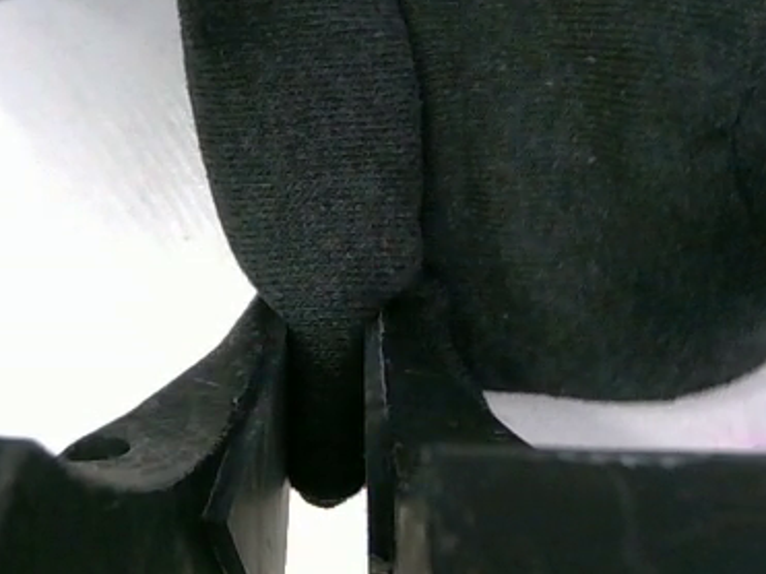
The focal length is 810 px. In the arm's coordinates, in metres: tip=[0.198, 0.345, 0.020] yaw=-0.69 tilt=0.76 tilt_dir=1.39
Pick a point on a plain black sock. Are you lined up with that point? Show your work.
Plain black sock: pixel (614, 122)
Where the gripper would land, going straight down: (360, 280)
Error right in the image: about 0.047 m
Error up in the image: about 0.035 m
Image right, in the arm's axes = (cos(yaw), sin(yaw)) = (cos(-0.69), sin(-0.69)) = (0.771, -0.637)
Image up, in the arm's axes = (-sin(yaw), cos(yaw)) = (0.637, 0.771)
Move = error right * image right + error up * image up = 0.047 * (0.771, -0.637) + 0.035 * (0.637, 0.771) = (0.059, -0.003) m
Goal = tip + move = (0.198, 0.345) + (0.059, -0.003) = (0.257, 0.342) m
Length of the move = sqrt(0.059^2 + (-0.003)^2) = 0.059 m
Lined up (within 0.02 m)? 0.059 >= 0.02, so no
